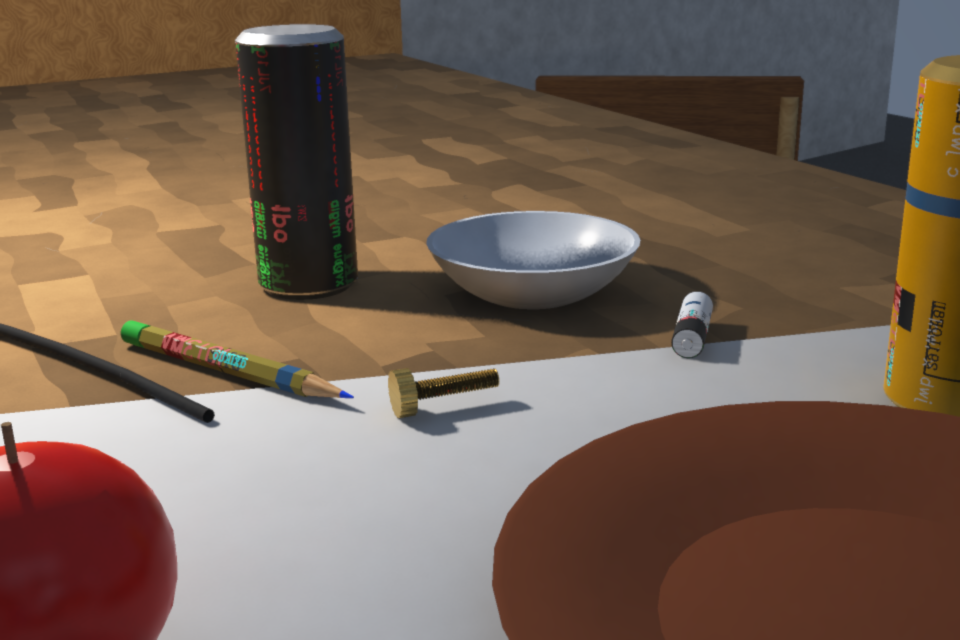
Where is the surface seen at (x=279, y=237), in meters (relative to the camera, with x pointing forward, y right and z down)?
(0.571, -0.101, -0.042)

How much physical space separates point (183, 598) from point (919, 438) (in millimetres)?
247

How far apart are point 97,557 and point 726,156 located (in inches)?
27.54

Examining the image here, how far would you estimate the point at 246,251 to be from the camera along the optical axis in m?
0.667

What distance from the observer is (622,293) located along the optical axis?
0.585 metres

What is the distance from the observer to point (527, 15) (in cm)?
384.7

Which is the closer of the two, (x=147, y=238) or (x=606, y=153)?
(x=147, y=238)

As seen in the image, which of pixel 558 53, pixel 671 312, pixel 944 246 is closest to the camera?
pixel 944 246

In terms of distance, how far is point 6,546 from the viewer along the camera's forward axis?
258mm

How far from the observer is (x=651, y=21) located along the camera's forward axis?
4.204 metres

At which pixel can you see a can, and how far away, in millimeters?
(298, 159), 555 millimeters

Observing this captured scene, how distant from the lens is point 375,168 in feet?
2.834

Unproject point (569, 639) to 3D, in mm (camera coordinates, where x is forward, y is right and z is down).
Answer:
(289, 23, 82)

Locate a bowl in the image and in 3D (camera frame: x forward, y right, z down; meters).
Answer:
(533, 252), at (0.621, 0.029, -0.037)

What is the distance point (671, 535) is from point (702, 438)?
1.94 inches

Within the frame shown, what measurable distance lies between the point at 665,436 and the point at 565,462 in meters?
0.042

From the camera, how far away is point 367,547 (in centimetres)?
36.0

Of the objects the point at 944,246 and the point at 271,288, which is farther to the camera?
the point at 271,288

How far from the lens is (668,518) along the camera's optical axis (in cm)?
35.7
